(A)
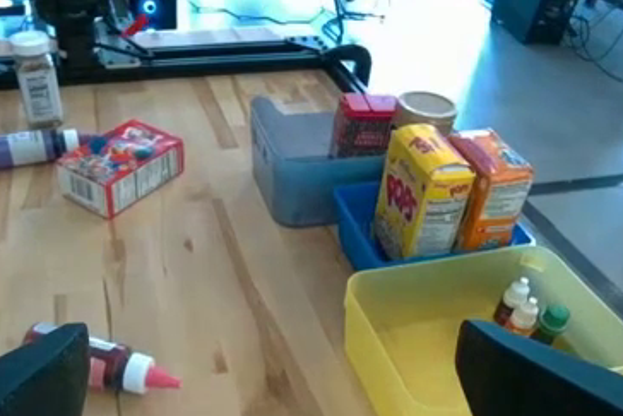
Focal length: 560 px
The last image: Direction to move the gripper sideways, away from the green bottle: left.
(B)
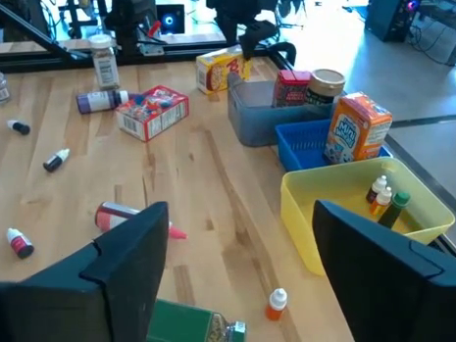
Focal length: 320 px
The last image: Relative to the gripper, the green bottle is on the right.
